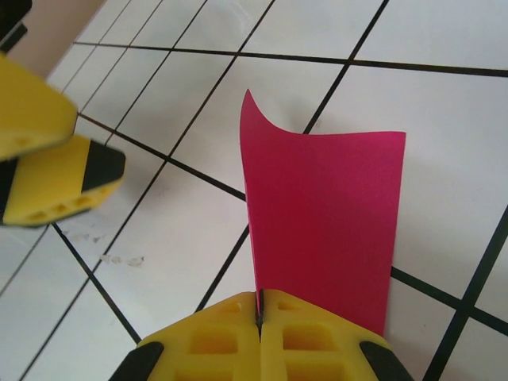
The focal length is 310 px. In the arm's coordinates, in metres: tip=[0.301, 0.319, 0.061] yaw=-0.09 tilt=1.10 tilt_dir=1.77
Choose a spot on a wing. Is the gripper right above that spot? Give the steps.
Wing: pixel (325, 206)
Spot straight below the gripper: (320, 331)
Gap right in the picture ≈ 0.012 m
Gap up in the picture ≈ 0.054 m
Picture right, in the arm's axes = (cos(yaw), sin(yaw)) = (cos(-0.09), sin(-0.09)) = (0.996, -0.090)
Picture up, in the arm's axes = (-sin(yaw), cos(yaw)) = (0.090, 0.996)
Move = gap right * picture right + gap up * picture up = 0.012 * (0.996, -0.090) + 0.054 * (0.090, 0.996) = (0.017, 0.053) m
Target = tip + move = (0.301, 0.319) + (0.017, 0.053) = (0.318, 0.372) m
Length of the move = sqrt(0.017^2 + 0.053^2) = 0.056 m
Lined up (within 0.02 m)? 0.056 >= 0.02, so no
